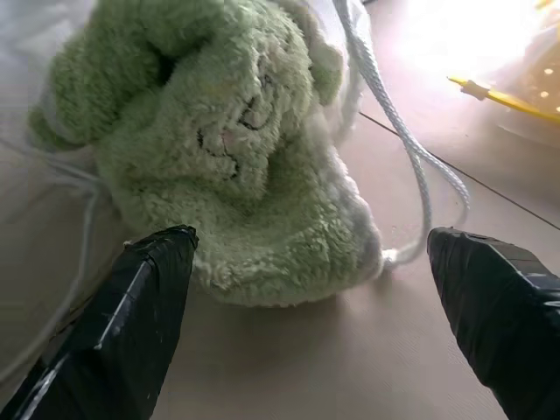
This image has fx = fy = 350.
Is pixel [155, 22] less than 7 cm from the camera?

No

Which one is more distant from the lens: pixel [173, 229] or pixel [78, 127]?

Pixel [78, 127]

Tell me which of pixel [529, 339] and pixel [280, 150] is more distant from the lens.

Pixel [280, 150]

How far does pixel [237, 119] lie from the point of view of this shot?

10 cm

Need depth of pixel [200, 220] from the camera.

11 cm

